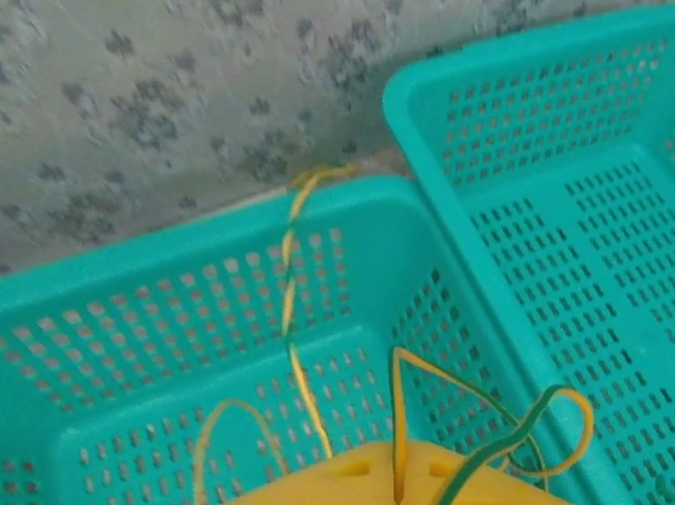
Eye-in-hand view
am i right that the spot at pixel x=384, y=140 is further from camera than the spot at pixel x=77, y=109 Yes.
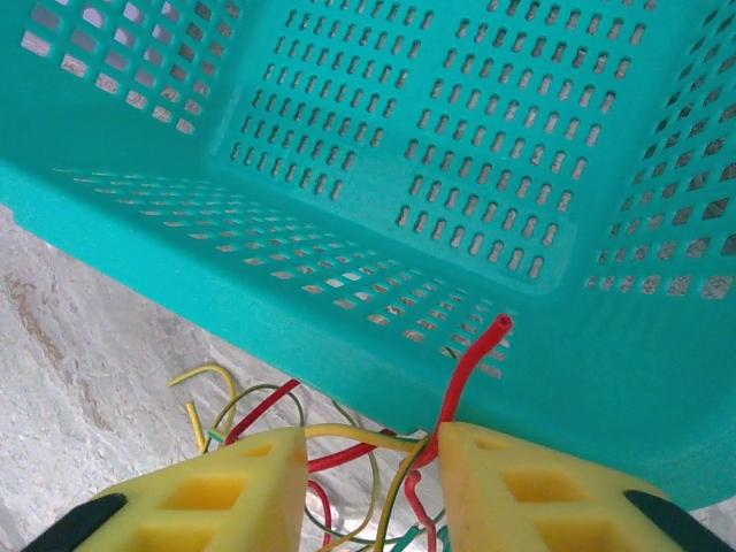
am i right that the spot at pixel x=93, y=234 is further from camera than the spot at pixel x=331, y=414 No.
